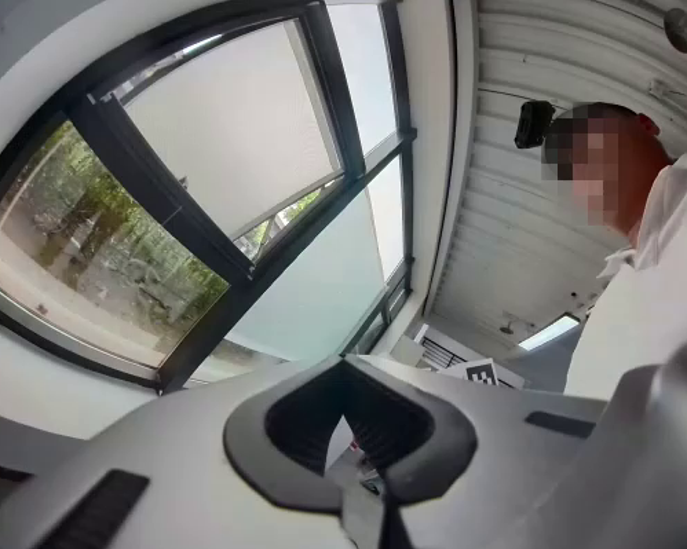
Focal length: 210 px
Operator: How far is the point at (159, 230) to the point at (499, 274)?
[1] 178 centimeters
[2] 374 centimeters
Robot: [2]
Operator: Tell me how far into the scene the point at (244, 396) sits, measured from the camera.
[1] 3 centimeters
[2] 7 centimeters
[3] 11 centimeters
[4] 4 centimeters
Robot: [2]
Operator: Along the optical axis, what's the offset from the point at (170, 114) to the point at (395, 240)?
[1] 164 centimeters
[2] 76 centimeters
Robot: [1]
Operator: What's nearer the camera in this picture, the point at (499, 274) or the point at (493, 324)?
[1] the point at (493, 324)
[2] the point at (499, 274)
Robot: [2]
Operator: the depth at the point at (194, 189)?
[1] 76 centimeters
[2] 37 centimeters
Robot: [1]
Operator: Can you measure the point at (395, 240) to the point at (244, 396)?
[1] 58 centimeters
[2] 432 centimeters
[3] 113 centimeters
[4] 221 centimeters
Robot: [4]
Operator: Say how far the point at (493, 324) is from the point at (170, 114).
[1] 188 centimeters
[2] 282 centimeters
[3] 424 centimeters
[4] 637 centimeters
Robot: [3]
Operator: What distance separates the point at (159, 230) from the camera?
[1] 271 centimeters
[2] 160 centimeters
Robot: [2]
